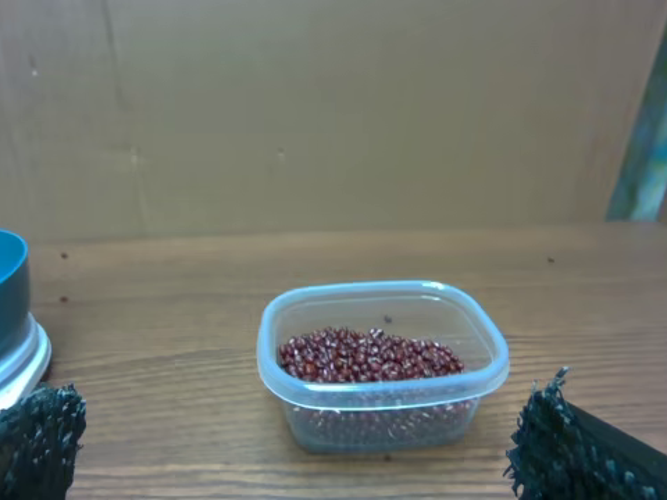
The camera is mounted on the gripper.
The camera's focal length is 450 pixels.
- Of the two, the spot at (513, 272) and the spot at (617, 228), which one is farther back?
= spot at (617, 228)
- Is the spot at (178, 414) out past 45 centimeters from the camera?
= no
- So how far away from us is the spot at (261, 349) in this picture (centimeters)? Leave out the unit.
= 28.4
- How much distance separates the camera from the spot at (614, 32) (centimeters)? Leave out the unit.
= 56.0
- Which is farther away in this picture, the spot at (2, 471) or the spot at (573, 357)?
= spot at (573, 357)
